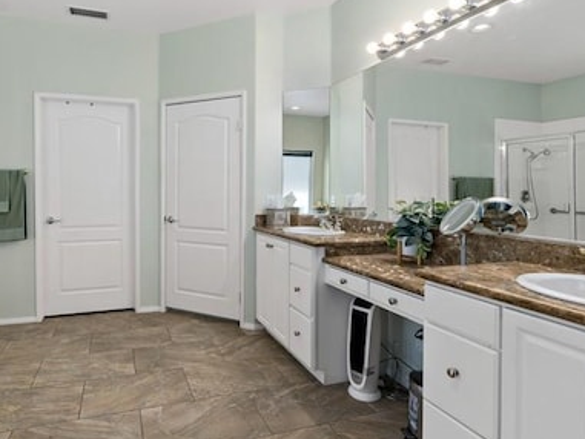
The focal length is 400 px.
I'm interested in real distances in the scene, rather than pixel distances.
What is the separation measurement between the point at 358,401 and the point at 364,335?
0.36 metres

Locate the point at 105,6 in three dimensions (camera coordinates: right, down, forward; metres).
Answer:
(-1.47, -1.67, 2.78)

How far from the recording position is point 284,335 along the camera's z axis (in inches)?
105

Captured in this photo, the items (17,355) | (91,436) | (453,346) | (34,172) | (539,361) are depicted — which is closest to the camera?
(539,361)

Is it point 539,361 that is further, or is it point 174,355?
point 174,355

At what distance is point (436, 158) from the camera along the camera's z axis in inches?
86.1

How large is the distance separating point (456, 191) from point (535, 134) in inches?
17.0

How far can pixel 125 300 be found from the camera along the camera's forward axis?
3.54 metres

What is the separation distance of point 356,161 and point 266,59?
1180mm

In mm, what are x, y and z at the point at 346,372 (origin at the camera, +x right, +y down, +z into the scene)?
(286, 883, 2493)

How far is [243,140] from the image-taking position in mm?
3218

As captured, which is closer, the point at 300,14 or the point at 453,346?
the point at 453,346

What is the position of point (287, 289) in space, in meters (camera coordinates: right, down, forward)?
(-0.05, 0.44, 2.63)

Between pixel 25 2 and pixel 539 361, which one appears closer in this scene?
pixel 539 361

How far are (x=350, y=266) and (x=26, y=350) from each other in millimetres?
2293

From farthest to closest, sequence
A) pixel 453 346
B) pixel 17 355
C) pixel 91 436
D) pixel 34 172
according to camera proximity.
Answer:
pixel 34 172 → pixel 17 355 → pixel 91 436 → pixel 453 346

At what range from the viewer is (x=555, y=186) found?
1763 mm

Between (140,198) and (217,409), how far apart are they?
2.03 meters

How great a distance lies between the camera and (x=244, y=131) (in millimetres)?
3204

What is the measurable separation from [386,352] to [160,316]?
6.30 ft

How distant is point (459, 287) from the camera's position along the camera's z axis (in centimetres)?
142

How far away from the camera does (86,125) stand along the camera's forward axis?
10.6ft

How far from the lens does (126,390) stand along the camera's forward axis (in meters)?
2.21
